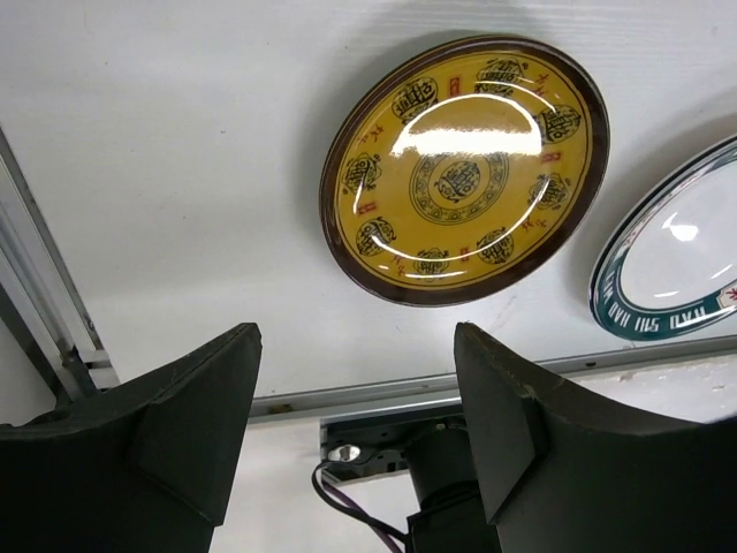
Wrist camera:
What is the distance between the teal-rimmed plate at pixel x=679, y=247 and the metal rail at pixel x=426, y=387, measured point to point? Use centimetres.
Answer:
21.4 centimetres.
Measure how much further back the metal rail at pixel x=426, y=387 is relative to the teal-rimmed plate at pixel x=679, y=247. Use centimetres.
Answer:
6.8 centimetres.
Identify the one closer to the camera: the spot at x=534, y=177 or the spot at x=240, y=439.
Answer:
The spot at x=240, y=439.
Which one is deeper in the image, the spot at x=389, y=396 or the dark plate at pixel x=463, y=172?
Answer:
The spot at x=389, y=396.
